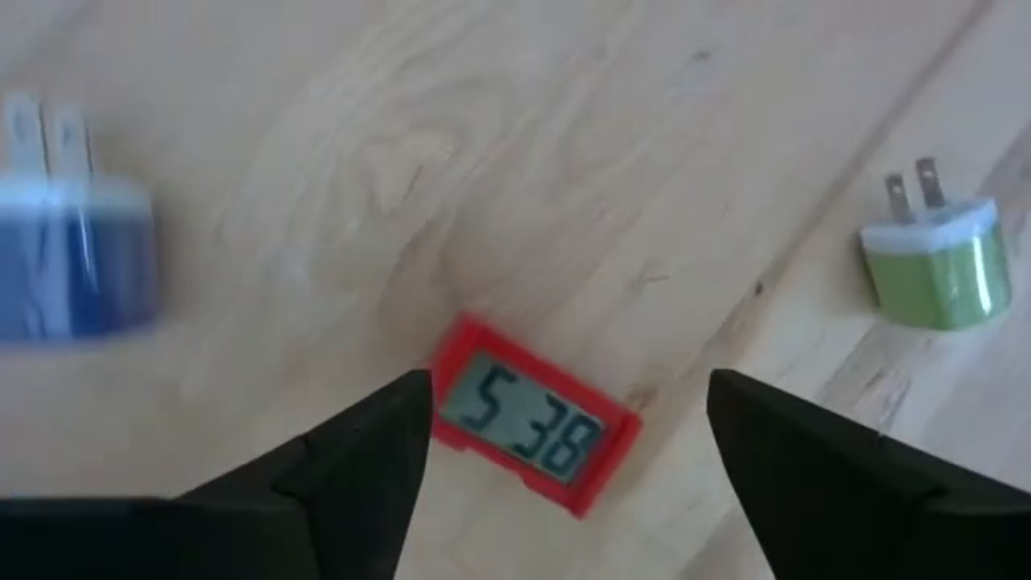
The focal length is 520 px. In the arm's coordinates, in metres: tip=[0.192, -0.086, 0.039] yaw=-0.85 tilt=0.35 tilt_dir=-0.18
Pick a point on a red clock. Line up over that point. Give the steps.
Red clock: at (535, 435)
Spot straight below the gripper: (519, 346)
Gap right in the picture ≈ 0.004 m
Gap up in the picture ≈ -0.025 m
Picture right, in the arm's axes = (cos(yaw), sin(yaw)) = (cos(-0.85), sin(-0.85)) = (0.660, -0.751)
Picture up, in the arm's axes = (-sin(yaw), cos(yaw)) = (0.751, 0.660)
Move = gap right * picture right + gap up * picture up = 0.004 * (0.660, -0.751) + (-0.025) * (0.751, 0.660) = (-0.016, -0.020) m
Target = tip + move = (0.192, -0.086) + (-0.016, -0.020) = (0.176, -0.106) m
Length of the move = sqrt((-0.016)^2 + (-0.020)^2) = 0.026 m
Already lined up (within 0.02 m)? 0.026 >= 0.02, so no
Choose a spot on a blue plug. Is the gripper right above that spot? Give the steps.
Blue plug: at (73, 256)
Spot straight below the gripper: (519, 346)
Gap right in the picture ≈ -0.098 m
Gap up in the picture ≈ 0.028 m
Picture right, in the arm's axes = (cos(yaw), sin(yaw)) = (cos(-0.85), sin(-0.85)) = (0.660, -0.751)
Picture up, in the arm's axes = (-sin(yaw), cos(yaw)) = (0.751, 0.660)
Move = gap right * picture right + gap up * picture up = -0.098 * (0.660, -0.751) + 0.028 * (0.751, 0.660) = (-0.044, 0.092) m
Target = tip + move = (0.192, -0.086) + (-0.044, 0.092) = (0.148, 0.006) m
Length of the move = sqrt((-0.044)^2 + 0.092^2) = 0.102 m
Lined up (within 0.02 m)? 0.102 >= 0.02, so no
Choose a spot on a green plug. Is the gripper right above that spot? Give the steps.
Green plug: at (938, 268)
Spot straight below the gripper: (519, 346)
Gap right in the picture ≈ 0.123 m
Gap up in the picture ≈ 0.021 m
Picture right, in the arm's axes = (cos(yaw), sin(yaw)) = (cos(-0.85), sin(-0.85)) = (0.660, -0.751)
Picture up, in the arm's axes = (-sin(yaw), cos(yaw)) = (0.751, 0.660)
Move = gap right * picture right + gap up * picture up = 0.123 * (0.660, -0.751) + 0.021 * (0.751, 0.660) = (0.097, -0.079) m
Target = tip + move = (0.192, -0.086) + (0.097, -0.079) = (0.289, -0.165) m
Length of the move = sqrt(0.097^2 + (-0.079)^2) = 0.125 m
Lined up (within 0.02 m)? 0.125 >= 0.02, so no
